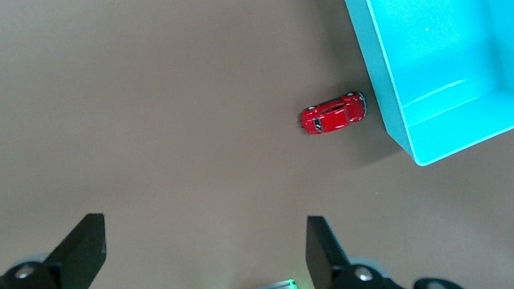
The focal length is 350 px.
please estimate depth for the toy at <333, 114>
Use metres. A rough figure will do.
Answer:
0.55 metres.
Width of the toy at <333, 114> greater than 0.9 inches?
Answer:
Yes.
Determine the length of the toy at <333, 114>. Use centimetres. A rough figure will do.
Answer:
11 centimetres.
